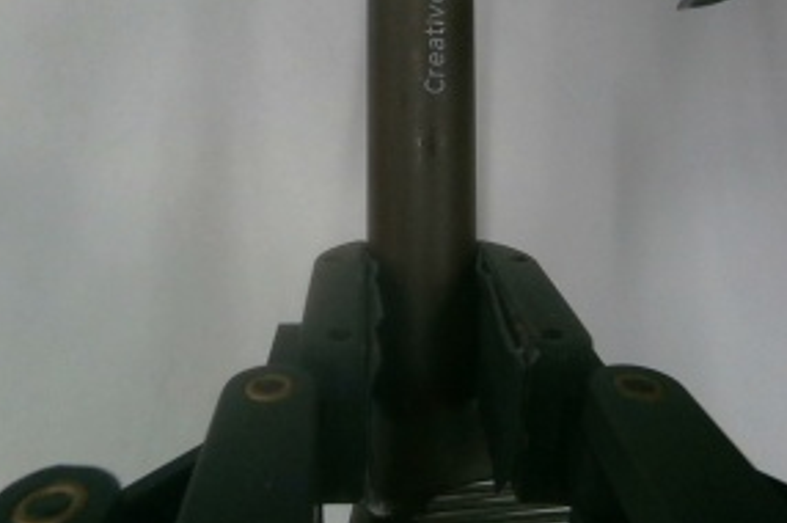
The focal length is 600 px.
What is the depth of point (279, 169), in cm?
18.6
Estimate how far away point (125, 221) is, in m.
0.179
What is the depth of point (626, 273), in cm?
18.2
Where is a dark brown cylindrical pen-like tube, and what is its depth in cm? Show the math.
Position in the image: (422, 177)
Edges: (370, 214), (474, 214)
Apparent size = 474 − 370 = 104 px
Actual size ≈ 1.5 cm
Depth = focal length × actual size / apparent size = 600 × 1.5 / 104 = 8.7 cm
